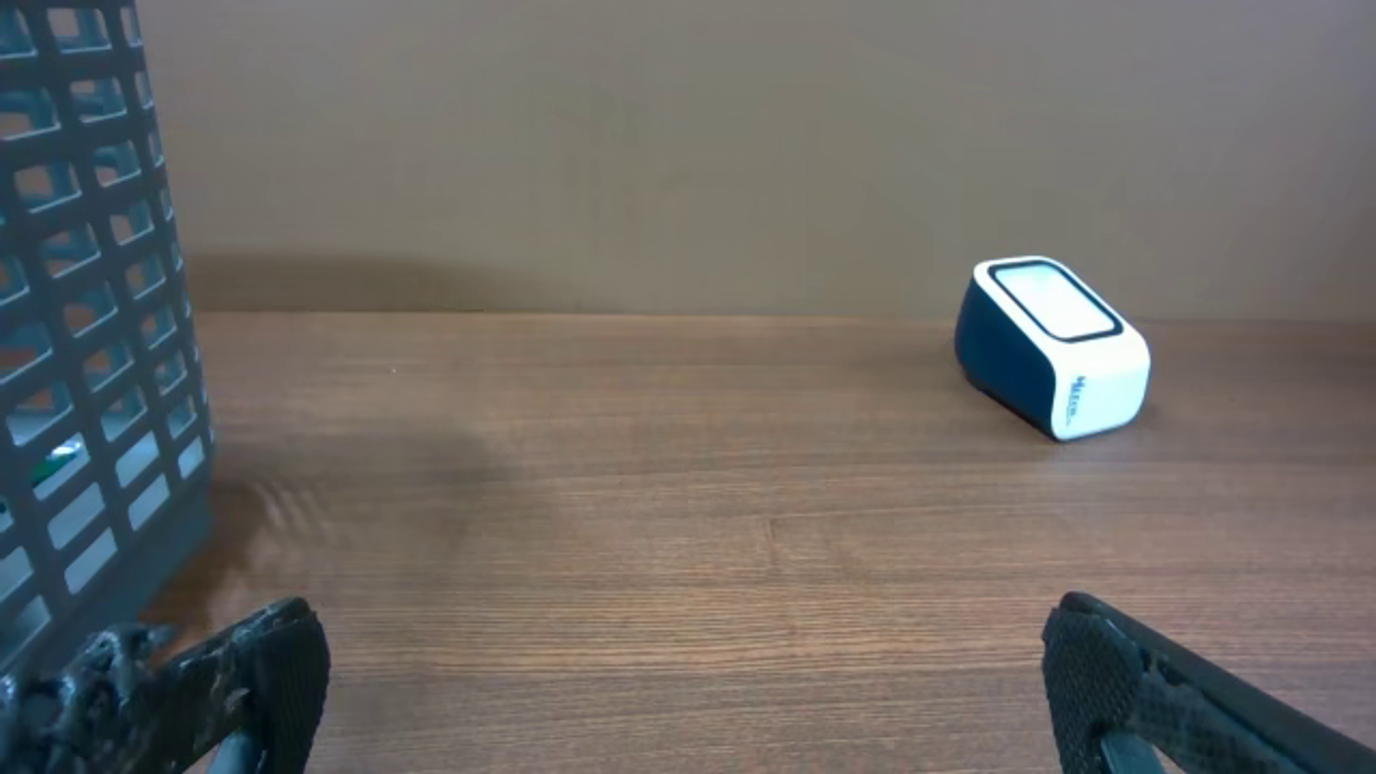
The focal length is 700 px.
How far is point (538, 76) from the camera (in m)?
0.53
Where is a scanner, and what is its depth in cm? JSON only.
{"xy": [1052, 347], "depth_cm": 45.0}
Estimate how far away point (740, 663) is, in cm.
30.0
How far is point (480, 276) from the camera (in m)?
0.60
